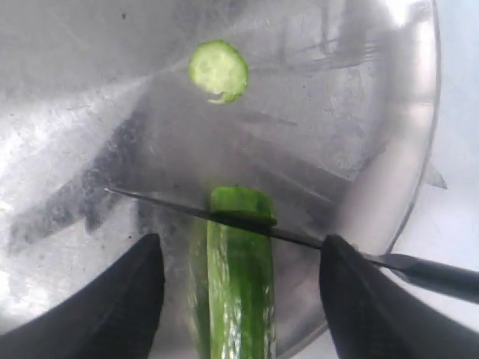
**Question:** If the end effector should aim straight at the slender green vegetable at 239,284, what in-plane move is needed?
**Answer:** 1 mm left and 7 mm down

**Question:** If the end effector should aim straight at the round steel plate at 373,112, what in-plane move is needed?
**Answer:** 64 mm right and 32 mm up

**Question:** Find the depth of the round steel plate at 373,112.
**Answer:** 180 mm

